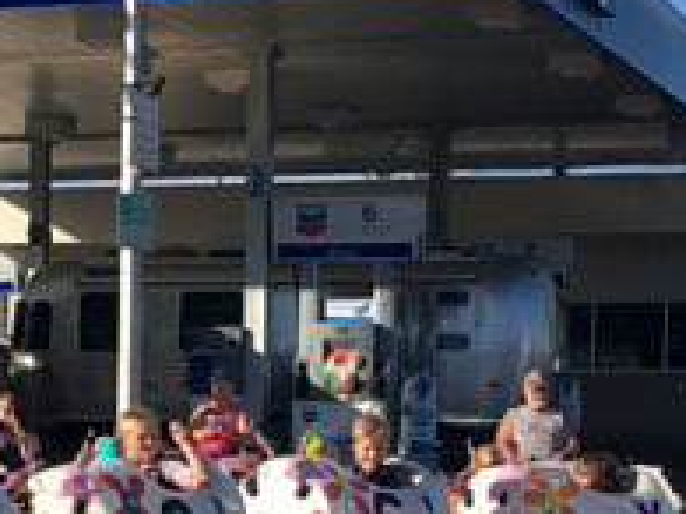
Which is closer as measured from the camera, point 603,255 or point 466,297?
point 466,297

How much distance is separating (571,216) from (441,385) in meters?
12.1

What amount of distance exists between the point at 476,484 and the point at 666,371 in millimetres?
25625

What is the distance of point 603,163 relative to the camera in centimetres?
3886

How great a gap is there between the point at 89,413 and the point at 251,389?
5.11 meters

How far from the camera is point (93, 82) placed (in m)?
28.5

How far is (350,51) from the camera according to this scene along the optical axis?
26074 mm

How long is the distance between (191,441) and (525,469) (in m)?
1.83

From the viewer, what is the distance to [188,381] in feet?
85.6

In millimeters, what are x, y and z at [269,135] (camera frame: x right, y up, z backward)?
(-878, 1430, -25129)

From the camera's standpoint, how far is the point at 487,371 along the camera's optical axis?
24.8 meters

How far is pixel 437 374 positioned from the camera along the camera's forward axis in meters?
24.9

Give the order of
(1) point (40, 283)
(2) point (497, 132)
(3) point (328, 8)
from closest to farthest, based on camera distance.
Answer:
(3) point (328, 8), (1) point (40, 283), (2) point (497, 132)

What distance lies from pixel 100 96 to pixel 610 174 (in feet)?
36.4

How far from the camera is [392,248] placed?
21529 millimetres

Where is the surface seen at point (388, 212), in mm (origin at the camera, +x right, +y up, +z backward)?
(448, 441, -21532)

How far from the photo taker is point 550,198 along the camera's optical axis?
120 ft

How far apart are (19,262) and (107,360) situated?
385cm

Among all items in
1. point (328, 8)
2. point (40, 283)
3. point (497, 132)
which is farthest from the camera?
point (497, 132)

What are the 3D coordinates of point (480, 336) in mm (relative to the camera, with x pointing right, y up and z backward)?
(1574, -920, -24912)

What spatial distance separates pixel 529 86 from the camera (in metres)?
28.7

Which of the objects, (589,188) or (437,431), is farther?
(589,188)

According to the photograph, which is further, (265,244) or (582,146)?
(582,146)
